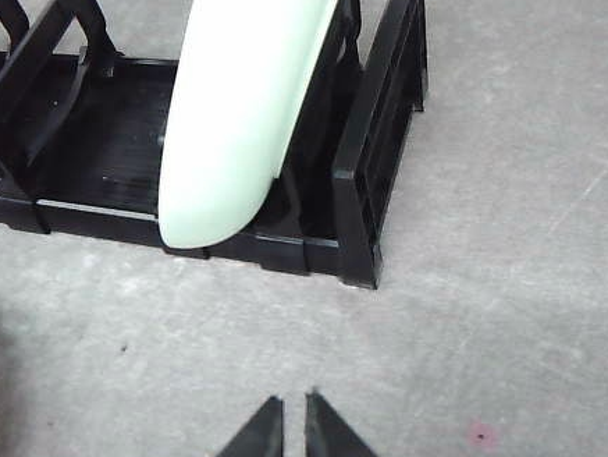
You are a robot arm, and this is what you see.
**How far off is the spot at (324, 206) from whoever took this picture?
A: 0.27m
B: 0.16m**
A

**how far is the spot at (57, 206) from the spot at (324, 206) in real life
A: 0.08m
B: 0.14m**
B

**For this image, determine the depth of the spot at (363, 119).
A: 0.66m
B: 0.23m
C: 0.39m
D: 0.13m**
B

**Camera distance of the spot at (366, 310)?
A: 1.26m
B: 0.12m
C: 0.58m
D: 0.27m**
D

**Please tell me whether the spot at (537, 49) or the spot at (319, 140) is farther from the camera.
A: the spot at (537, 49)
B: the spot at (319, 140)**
A

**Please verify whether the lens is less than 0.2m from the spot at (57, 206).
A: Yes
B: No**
B

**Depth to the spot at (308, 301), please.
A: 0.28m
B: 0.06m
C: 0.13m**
A

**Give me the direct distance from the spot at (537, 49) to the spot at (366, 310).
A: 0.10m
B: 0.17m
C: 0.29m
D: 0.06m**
B

